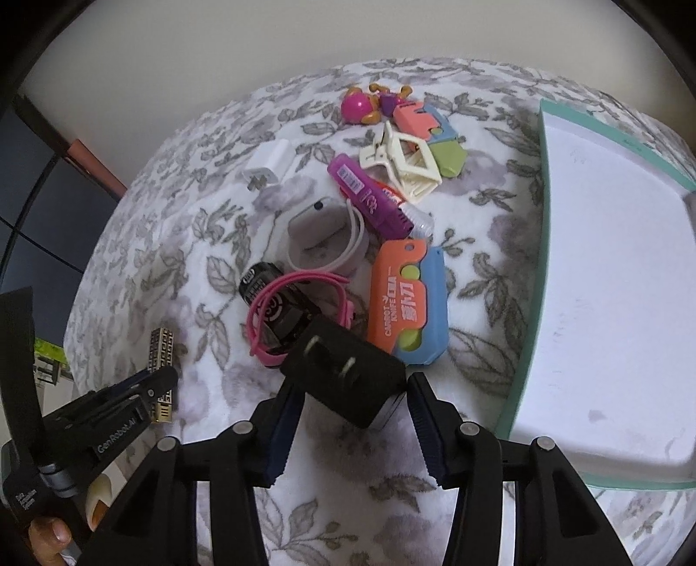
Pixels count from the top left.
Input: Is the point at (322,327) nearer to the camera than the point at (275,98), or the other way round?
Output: point at (322,327)
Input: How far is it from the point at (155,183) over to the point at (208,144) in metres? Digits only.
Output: 0.158
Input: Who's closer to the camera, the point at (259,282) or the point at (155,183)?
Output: point at (259,282)
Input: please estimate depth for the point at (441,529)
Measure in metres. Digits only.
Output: 0.105
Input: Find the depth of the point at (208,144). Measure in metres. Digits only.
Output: 0.357
